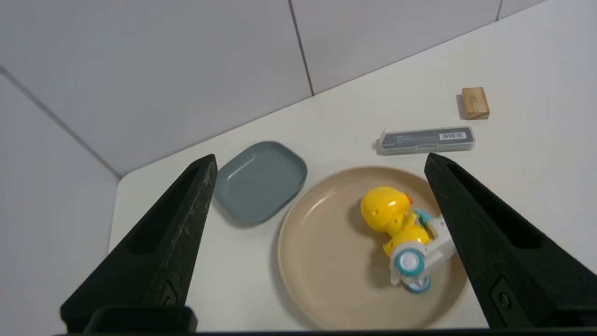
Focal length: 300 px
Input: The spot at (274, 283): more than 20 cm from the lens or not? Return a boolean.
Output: True
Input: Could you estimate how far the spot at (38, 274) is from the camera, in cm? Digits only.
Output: 35.2
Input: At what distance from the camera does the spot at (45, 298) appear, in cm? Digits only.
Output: 34.2
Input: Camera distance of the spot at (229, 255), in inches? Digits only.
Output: 15.8
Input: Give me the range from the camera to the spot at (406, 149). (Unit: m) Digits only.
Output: 0.430
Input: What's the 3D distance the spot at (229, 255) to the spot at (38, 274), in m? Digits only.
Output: 0.220
